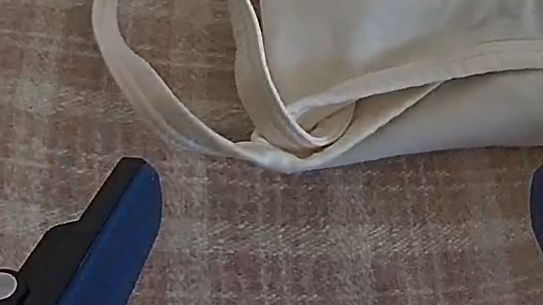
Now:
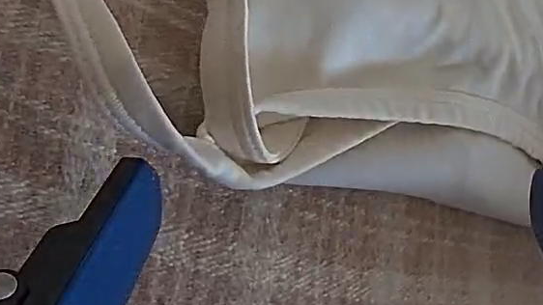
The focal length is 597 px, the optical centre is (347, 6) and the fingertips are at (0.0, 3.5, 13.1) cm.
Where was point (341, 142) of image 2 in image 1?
[385, 113]
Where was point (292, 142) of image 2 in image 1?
[343, 127]
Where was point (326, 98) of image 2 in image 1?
[362, 83]
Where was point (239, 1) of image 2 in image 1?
[253, 30]
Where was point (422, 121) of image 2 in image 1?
[462, 75]
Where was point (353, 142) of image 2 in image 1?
[397, 110]
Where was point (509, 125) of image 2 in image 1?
out of view
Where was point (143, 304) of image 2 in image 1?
[257, 292]
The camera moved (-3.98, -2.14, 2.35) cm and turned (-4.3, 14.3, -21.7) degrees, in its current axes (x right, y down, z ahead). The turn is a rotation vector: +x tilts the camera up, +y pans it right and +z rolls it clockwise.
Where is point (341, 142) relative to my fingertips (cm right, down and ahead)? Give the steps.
Match in image 1: (385, 113)
Lens distortion: small
Corrected for the turn = (385, 113) rotated by (4.3, -14.3, 21.7) degrees = (204, 48)
Shift in x = 204 - 341 = -137 px
Pixels from centre = 204 - 347 = -143 px
Depth = (focal length × move right - pixels from centre × move ahead) / shift = (597 × (-3.98) - (-143) × 2.35) / (-137) = (-2376.06 - (-336.05)) / (-137) = -2040.01 / (-137) = 14.9 cm
Right of the camera = (x - centre x) × depth / focal length = (341 - 347) × 14.9 / 597 = -0.1 cm
Down from the camera = (y - centre y) × depth / focal length = (142 - 6) × 14.9 / 597 = 3.4 cm
From the fingertips = (right, down, depth) - fingertips = (-0.1, 3.4, 14.9) - (0.0, 3.5, 13.1) = (-0.1, -0.1, 1.8) cm
Is that point where the fingertips would close? no
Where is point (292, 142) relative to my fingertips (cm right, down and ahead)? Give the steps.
Match in image 1: (343, 127)
Lens distortion: small
Corrected for the turn = (343, 127) rotated by (4.3, -14.3, 21.7) degrees = (157, 47)
Shift in x = 157 - 292 = -135 px
Pixels from centre = 157 - 347 = -190 px
Depth = (focal length × move right - pixels from centre × move ahead) / shift = (597 × (-3.98) - (-190) × 2.35) / (-135) = (-2376.06 - (-446.5)) / (-135) = -1929.56 / (-135) = 14.3 cm
Right of the camera = (x - centre x) × depth / focal length = (292 - 347) × 14.3 / 597 = -1.3 cm
Down from the camera = (y - centre y) × depth / focal length = (142 - 6) × 14.3 / 597 = 3.3 cm
From the fingertips = (right, down, depth) - fingertips = (-1.3, 3.3, 14.3) - (0.0, 3.5, 13.1) = (-1.3, -0.2, 1.2) cm
Is that point where the fingertips would close? maybe
